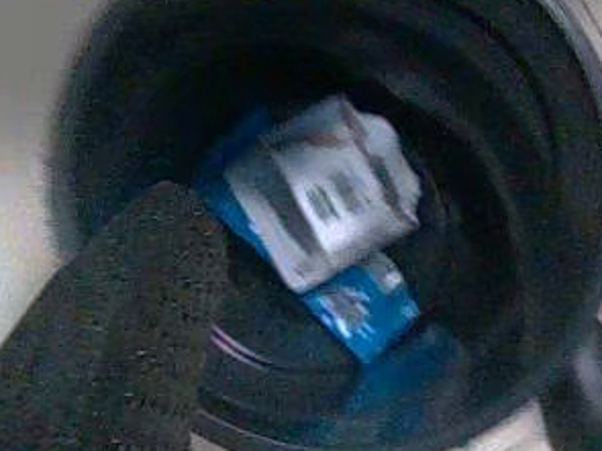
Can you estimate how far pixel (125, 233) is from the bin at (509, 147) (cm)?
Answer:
Looks like 42.2 cm.
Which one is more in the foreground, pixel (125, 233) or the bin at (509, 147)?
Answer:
The closer one is pixel (125, 233).
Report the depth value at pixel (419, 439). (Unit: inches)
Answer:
That's 14.2 in.
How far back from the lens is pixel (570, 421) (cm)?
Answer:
58.5 cm or so.
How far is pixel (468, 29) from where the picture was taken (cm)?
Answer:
About 44.1 cm.
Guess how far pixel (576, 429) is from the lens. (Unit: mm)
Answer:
Close to 584 mm.
